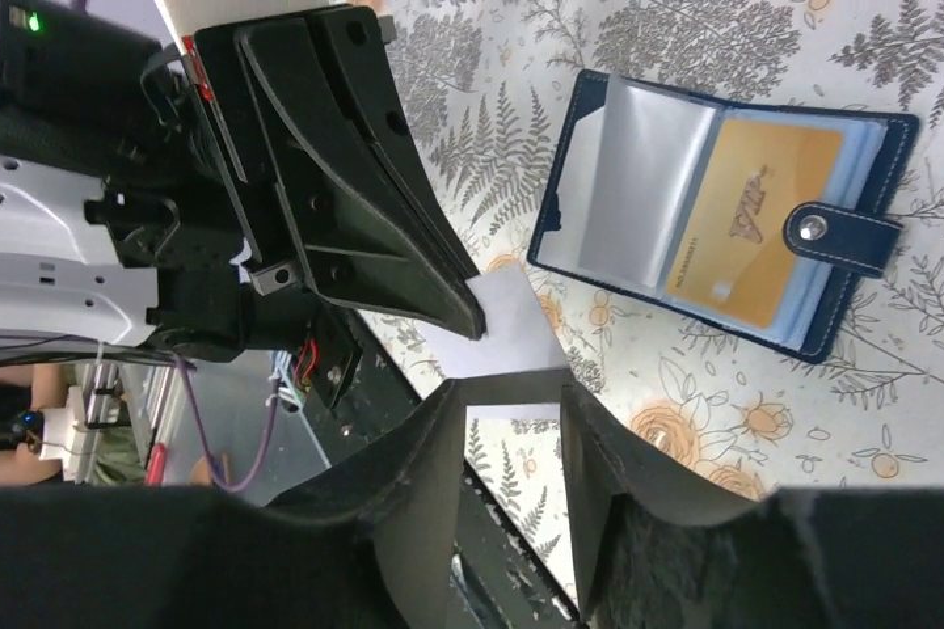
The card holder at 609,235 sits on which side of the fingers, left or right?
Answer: right
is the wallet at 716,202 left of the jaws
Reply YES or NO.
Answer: NO.
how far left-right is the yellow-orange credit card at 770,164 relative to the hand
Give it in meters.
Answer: 0.111 to the right
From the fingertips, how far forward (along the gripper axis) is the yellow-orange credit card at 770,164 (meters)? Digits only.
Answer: 0.127
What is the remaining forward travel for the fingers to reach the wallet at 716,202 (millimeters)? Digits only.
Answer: 128
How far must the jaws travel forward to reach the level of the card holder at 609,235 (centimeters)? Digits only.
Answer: 12.6
